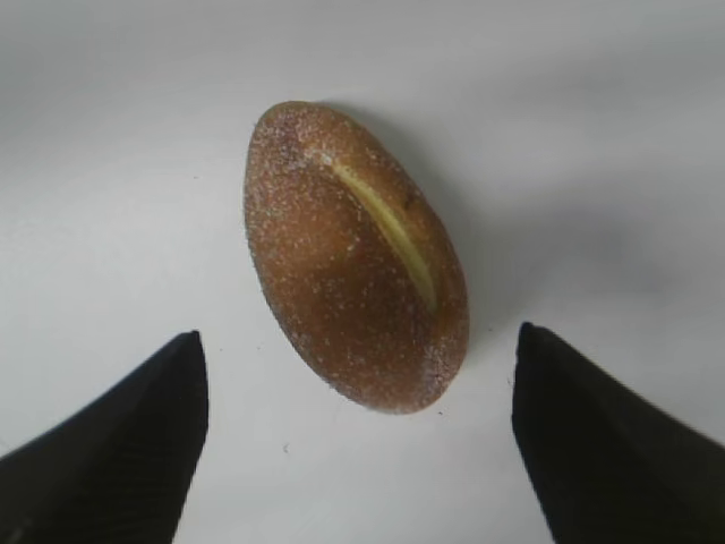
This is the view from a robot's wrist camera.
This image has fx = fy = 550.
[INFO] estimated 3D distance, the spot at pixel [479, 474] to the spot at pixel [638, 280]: 10.3 centimeters
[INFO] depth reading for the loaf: 16.3 centimeters
